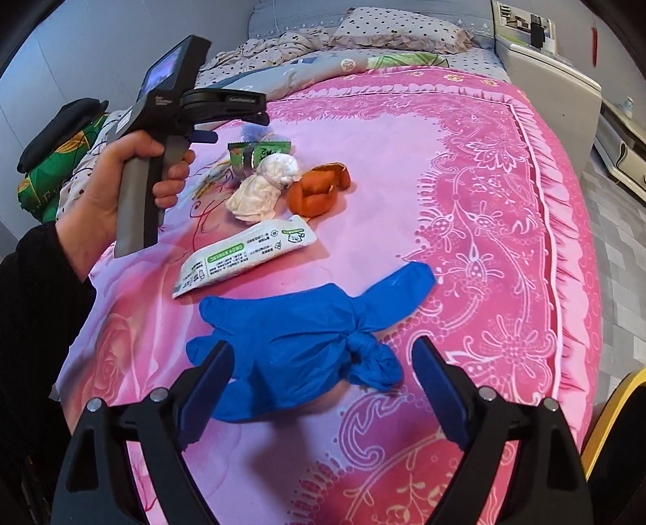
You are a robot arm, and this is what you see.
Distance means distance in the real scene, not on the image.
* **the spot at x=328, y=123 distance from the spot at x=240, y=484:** 43.3 centimeters
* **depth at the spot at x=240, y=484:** 10.1 centimeters
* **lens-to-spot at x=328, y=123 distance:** 35.2 centimeters
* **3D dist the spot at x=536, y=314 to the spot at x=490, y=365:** 5.3 centimeters
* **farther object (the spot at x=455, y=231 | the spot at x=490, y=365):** the spot at x=455, y=231
